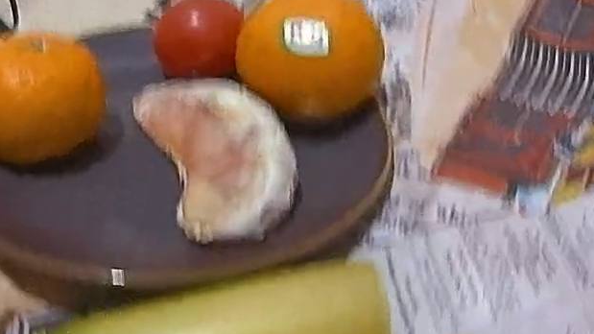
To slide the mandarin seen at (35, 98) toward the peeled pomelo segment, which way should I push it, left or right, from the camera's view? right
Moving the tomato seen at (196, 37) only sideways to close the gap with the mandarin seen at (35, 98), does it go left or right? left
